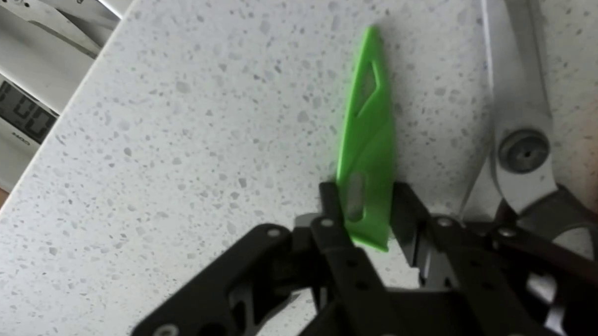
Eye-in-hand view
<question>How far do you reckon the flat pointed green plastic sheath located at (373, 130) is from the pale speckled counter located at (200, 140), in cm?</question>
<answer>My estimate is 7.5 centimetres.</answer>
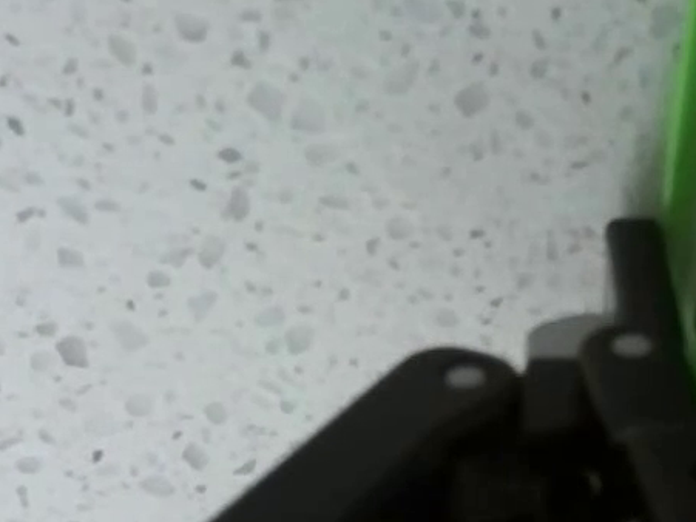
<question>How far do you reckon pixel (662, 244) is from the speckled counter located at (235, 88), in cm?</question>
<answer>My estimate is 6.4 centimetres.</answer>
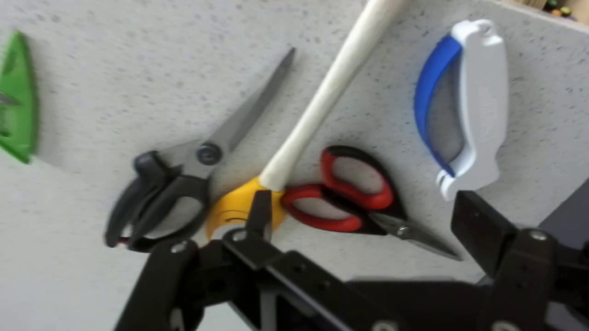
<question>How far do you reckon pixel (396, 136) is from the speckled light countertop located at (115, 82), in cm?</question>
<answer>My estimate is 20.6 centimetres.</answer>
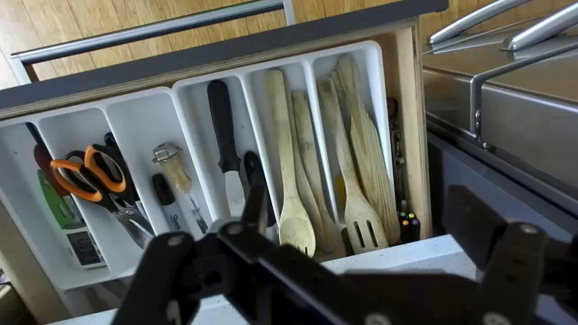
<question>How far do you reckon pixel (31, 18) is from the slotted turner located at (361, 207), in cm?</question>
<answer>My estimate is 125.5 centimetres.</answer>
